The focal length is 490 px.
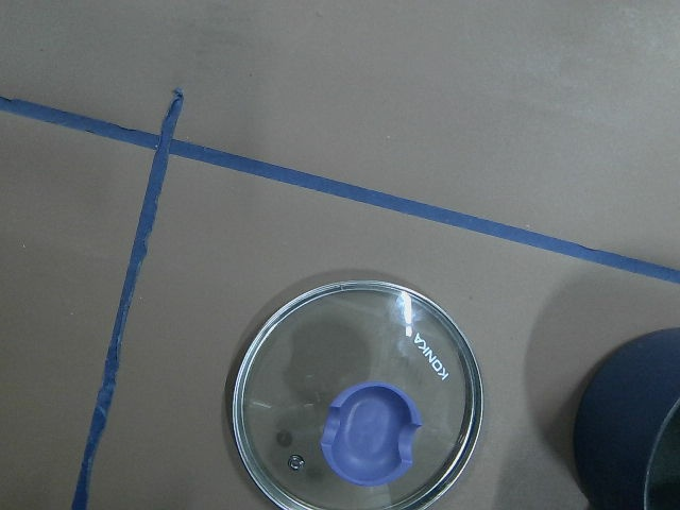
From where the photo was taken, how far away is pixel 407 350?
0.348m

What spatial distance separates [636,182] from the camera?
1.188ft

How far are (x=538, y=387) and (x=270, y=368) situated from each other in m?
0.194

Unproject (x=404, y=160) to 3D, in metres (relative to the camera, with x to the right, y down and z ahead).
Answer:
(0.044, -0.067, 0.343)

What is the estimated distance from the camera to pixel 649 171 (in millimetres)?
363

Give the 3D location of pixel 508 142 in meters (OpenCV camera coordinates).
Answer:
(0.119, -0.082, 0.350)

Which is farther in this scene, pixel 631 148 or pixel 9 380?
pixel 631 148

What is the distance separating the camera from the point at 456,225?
349 mm

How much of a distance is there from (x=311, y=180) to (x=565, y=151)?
0.184 meters

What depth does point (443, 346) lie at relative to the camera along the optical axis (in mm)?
350

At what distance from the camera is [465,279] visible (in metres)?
0.351

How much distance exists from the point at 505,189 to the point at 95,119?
0.281 metres

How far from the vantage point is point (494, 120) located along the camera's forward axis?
1.144 ft

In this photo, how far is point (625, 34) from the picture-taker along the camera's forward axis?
356mm

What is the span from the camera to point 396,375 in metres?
0.348

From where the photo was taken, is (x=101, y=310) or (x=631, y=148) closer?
(x=101, y=310)

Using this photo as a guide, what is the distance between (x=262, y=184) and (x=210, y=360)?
4.88 inches

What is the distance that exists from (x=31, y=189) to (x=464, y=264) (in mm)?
293

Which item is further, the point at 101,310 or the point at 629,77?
the point at 629,77

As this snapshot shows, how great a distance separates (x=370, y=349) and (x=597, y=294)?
17.3cm

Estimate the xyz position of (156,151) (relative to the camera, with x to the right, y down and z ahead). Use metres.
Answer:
(-0.121, -0.070, 0.324)
